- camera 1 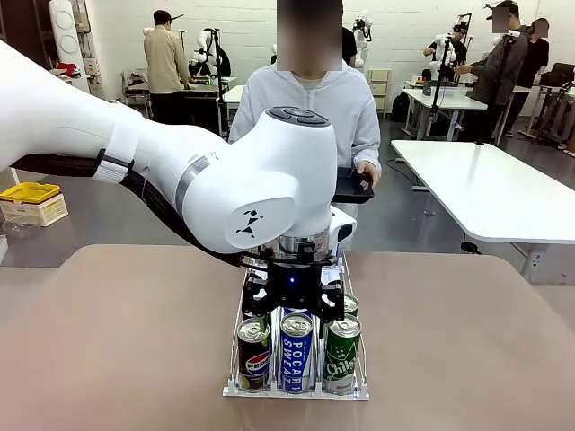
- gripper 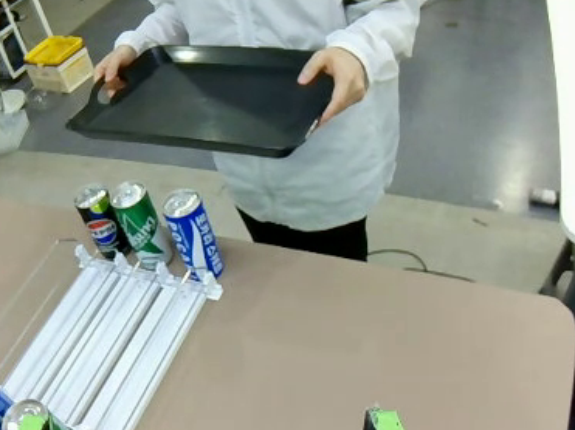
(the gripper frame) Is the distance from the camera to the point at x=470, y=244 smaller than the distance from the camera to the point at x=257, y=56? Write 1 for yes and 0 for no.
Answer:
0
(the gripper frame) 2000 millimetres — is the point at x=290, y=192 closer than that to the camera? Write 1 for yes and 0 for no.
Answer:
1
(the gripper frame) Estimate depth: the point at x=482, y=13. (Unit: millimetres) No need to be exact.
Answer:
3047 millimetres.
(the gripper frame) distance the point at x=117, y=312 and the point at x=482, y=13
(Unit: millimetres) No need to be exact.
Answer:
2999 millimetres.
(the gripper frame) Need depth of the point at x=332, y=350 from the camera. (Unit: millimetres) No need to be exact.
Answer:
657 millimetres.
